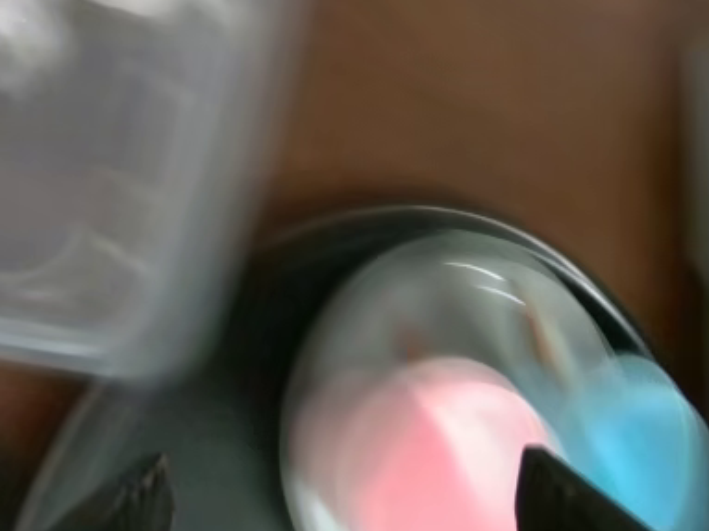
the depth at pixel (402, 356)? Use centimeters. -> 29.2 cm
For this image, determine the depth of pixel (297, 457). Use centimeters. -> 25.2 cm
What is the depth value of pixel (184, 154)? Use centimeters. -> 26.1 cm
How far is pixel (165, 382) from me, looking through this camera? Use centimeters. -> 24.6 cm
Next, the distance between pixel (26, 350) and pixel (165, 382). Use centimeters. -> 5.3 cm
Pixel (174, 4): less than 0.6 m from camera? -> yes
